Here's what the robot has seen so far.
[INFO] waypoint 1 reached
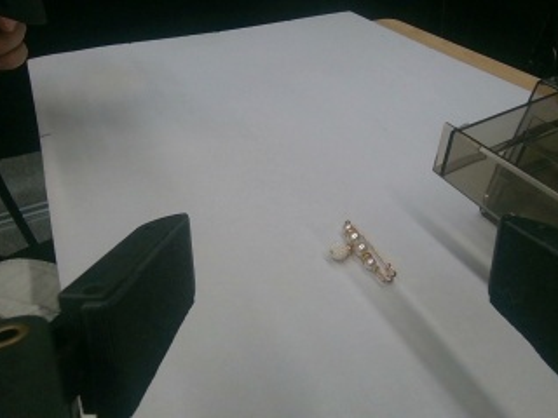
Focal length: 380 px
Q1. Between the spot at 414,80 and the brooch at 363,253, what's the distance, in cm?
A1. 29.7 cm.

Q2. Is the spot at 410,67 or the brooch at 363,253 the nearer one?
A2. The brooch at 363,253.

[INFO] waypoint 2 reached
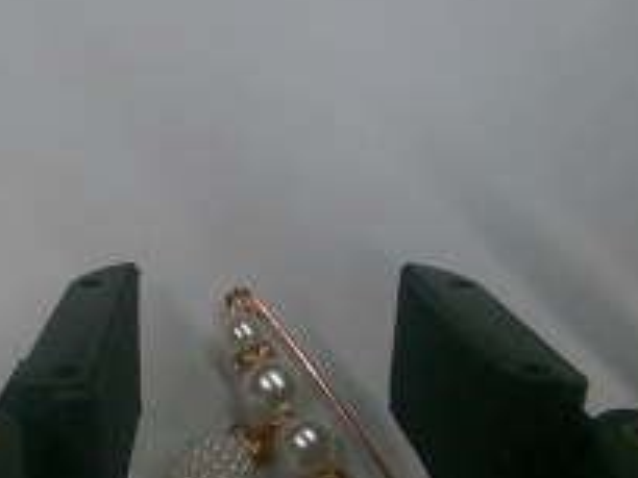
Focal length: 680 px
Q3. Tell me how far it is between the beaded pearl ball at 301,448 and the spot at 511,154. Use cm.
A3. 7.8 cm.

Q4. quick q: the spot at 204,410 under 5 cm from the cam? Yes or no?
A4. No.

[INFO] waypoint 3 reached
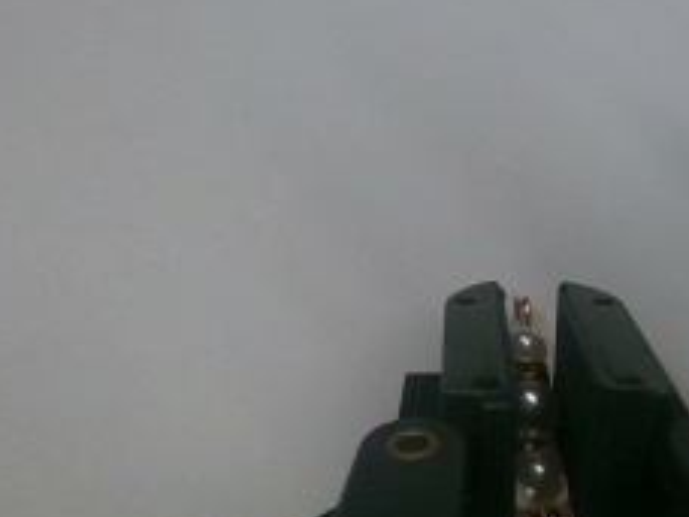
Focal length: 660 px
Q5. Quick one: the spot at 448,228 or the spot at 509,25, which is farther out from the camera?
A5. The spot at 509,25.

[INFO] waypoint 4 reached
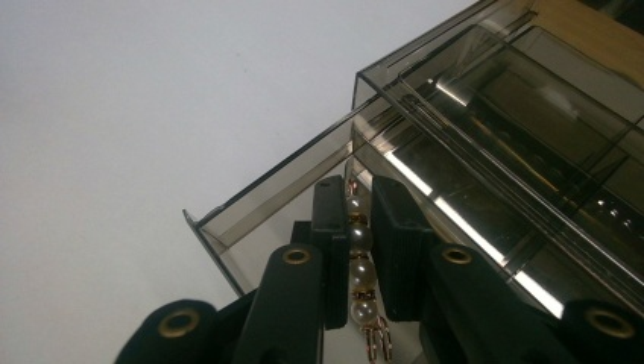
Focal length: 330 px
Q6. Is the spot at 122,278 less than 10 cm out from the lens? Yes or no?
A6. No.

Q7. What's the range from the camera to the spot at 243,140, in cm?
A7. 22.9 cm.

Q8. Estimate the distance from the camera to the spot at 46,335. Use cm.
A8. 17.3 cm.

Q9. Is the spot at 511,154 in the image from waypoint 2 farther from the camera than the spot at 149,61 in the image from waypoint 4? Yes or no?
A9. No.

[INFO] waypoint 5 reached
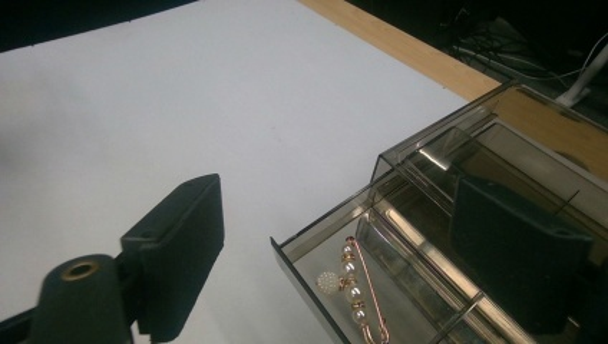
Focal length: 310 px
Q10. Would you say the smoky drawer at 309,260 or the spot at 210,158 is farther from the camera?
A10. The spot at 210,158.

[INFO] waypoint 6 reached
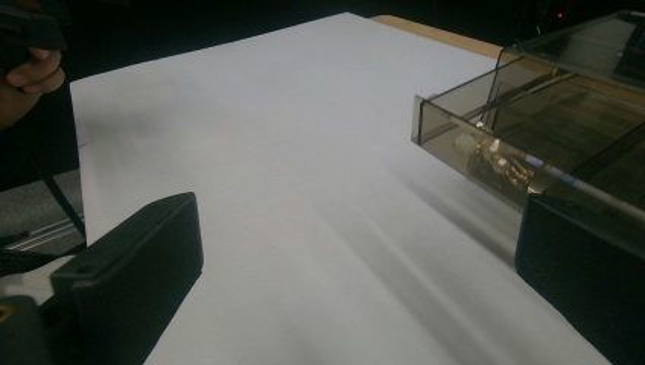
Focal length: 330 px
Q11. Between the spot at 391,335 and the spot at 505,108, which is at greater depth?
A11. The spot at 505,108.

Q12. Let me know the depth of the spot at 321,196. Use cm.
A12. 26.5 cm.

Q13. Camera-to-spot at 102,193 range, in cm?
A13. 28.6 cm.

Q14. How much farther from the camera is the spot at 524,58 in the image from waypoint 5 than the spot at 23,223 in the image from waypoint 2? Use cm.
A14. 164.2 cm.

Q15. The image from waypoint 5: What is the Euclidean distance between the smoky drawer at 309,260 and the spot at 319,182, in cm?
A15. 12.2 cm.

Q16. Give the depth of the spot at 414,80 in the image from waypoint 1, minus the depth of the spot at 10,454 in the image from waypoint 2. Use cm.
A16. 39.4 cm.

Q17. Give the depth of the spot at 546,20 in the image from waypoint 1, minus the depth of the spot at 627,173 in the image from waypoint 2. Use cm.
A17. 136.5 cm.

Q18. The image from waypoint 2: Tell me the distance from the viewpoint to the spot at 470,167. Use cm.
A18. 14.7 cm.

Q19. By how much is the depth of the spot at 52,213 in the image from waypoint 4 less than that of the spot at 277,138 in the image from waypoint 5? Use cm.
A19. 11.9 cm.

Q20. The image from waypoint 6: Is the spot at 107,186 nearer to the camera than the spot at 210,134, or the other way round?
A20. The spot at 107,186.

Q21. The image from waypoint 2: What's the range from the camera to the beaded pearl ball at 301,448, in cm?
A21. 10.8 cm.

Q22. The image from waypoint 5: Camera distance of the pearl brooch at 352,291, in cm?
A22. 15.5 cm.

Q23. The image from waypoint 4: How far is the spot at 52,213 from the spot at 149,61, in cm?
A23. 13.5 cm.

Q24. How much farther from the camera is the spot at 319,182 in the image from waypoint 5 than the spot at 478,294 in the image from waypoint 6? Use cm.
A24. 9.5 cm.

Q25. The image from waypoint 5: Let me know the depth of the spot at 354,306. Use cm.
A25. 15.2 cm.

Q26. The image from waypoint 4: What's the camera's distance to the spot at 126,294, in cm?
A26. 18.2 cm.

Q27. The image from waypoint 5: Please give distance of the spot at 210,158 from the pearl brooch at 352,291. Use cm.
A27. 20.4 cm.

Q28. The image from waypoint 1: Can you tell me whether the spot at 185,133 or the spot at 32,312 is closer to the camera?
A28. The spot at 32,312.

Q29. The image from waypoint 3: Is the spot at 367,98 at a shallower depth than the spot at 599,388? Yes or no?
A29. No.

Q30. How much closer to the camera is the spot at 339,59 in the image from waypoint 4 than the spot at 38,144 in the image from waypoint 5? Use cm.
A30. 5.2 cm.

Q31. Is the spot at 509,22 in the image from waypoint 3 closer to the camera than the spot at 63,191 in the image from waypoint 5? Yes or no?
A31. Yes.

